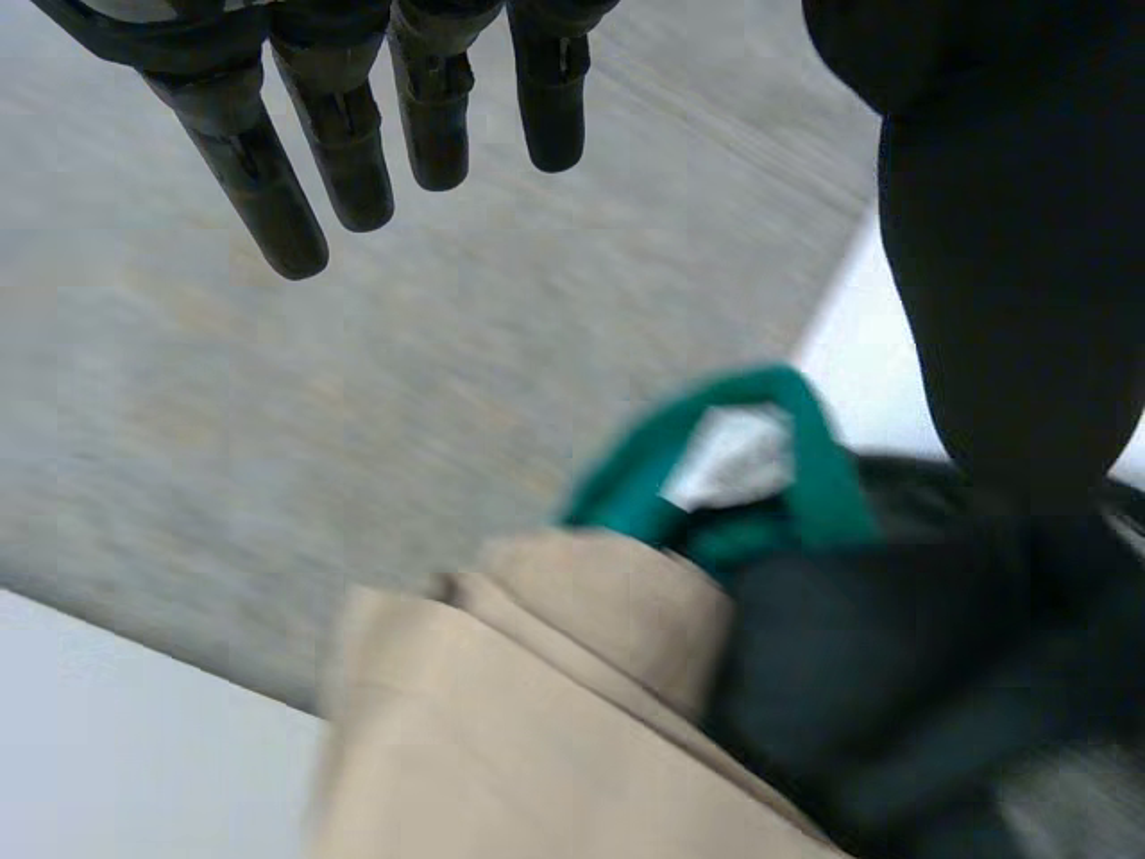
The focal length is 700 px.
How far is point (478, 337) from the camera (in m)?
0.546
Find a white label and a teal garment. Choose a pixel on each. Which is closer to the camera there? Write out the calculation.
White label: pixel (737, 460), depth: about 24.6 cm
Teal garment: pixel (820, 510), depth: about 21.2 cm
Depths: 21.2 < 24.6
Answer: teal garment
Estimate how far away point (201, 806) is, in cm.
47.0
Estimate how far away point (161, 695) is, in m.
0.532
